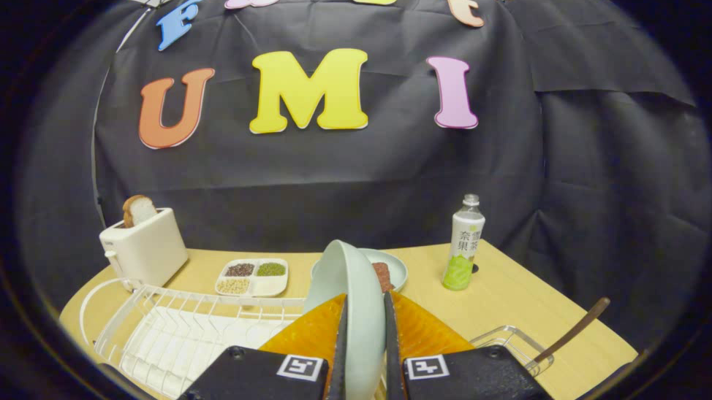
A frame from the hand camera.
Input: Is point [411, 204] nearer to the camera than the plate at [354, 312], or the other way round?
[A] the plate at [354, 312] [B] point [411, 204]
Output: A
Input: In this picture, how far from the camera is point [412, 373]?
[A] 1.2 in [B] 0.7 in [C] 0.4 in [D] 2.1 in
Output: D
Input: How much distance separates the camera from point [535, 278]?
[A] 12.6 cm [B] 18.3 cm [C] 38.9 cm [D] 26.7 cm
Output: C
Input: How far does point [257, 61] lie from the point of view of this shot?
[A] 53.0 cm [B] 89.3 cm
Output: A
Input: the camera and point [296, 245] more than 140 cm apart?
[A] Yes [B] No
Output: B
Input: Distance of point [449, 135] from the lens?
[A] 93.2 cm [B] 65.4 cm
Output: B
